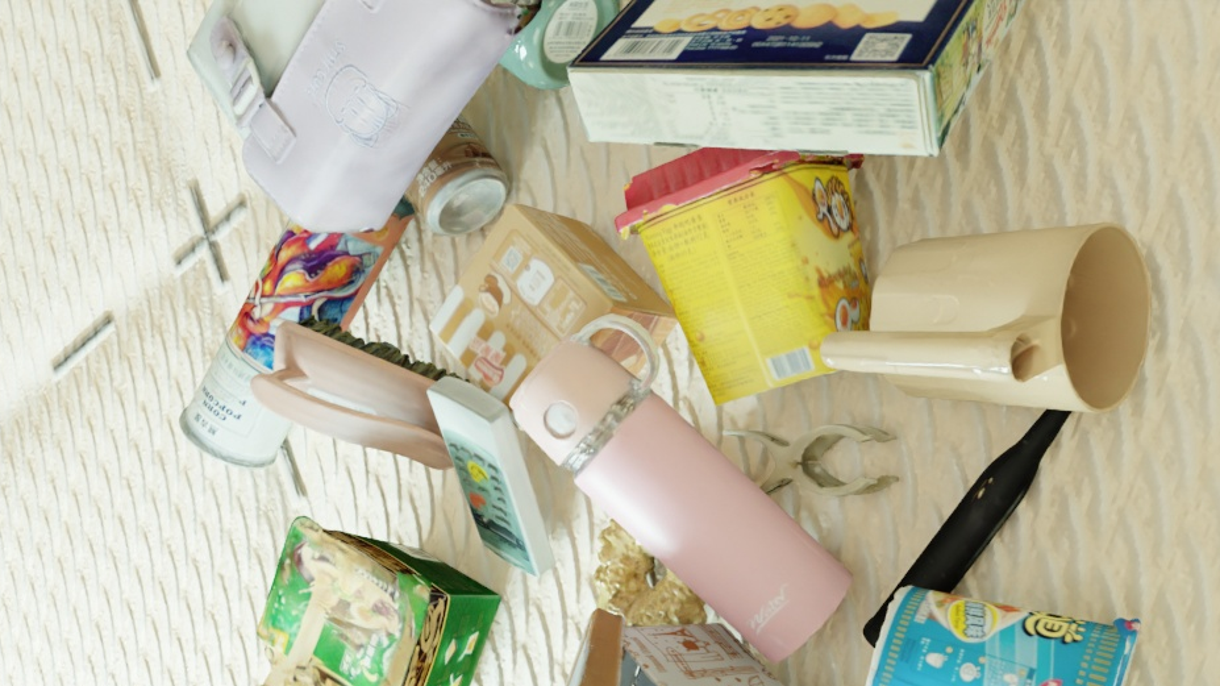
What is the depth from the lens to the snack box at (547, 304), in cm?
71.2
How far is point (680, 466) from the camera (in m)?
0.60
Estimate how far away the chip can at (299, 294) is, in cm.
82.1
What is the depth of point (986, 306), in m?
0.51
